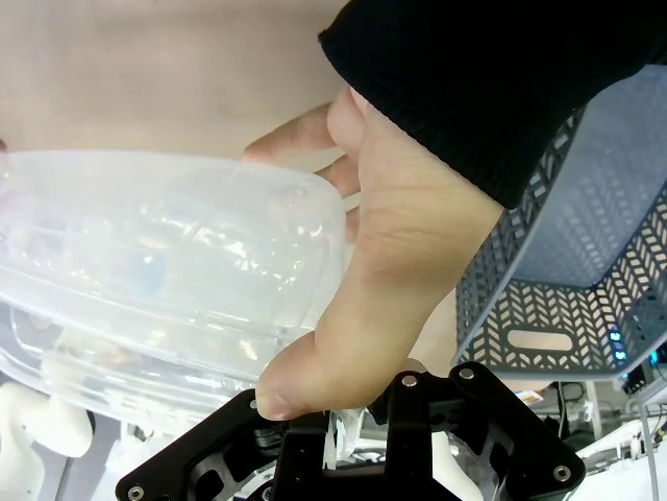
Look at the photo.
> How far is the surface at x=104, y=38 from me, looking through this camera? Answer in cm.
23.9 cm.
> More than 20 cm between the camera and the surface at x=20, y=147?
Yep.
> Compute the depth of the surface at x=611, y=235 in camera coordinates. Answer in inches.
13.1 in.
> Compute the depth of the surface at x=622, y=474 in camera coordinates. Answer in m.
1.036 m.
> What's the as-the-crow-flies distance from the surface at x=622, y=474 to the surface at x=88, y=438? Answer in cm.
184.5 cm.
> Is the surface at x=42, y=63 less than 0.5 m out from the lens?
Yep.
